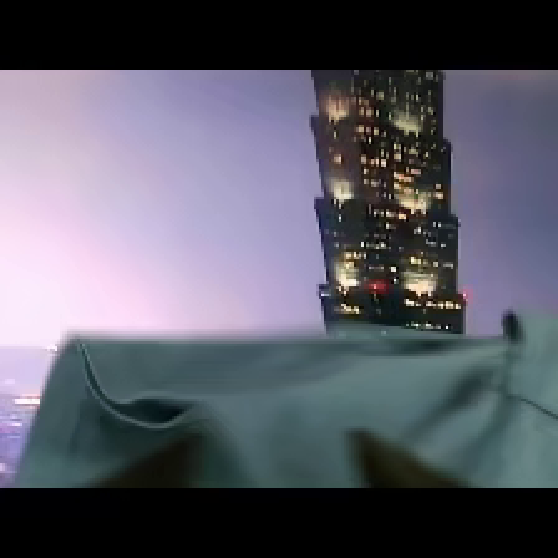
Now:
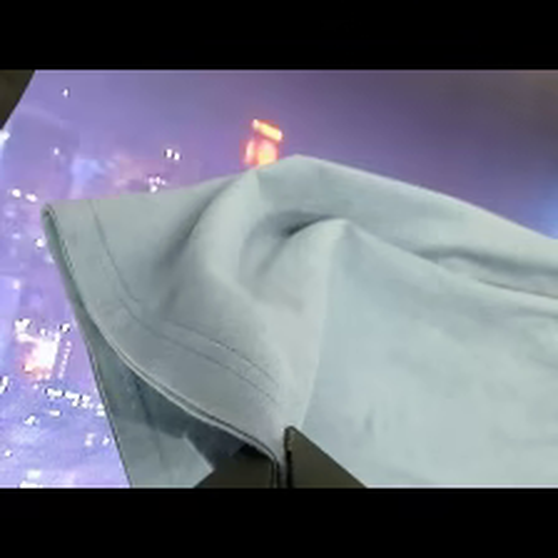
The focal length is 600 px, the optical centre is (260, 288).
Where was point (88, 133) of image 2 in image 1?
out of view
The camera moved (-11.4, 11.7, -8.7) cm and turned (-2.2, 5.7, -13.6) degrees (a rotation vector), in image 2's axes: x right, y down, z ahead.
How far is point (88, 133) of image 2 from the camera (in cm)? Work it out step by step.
Match in image 1: out of view, so can't triangulate
Depth by eye ~ 33.7 cm
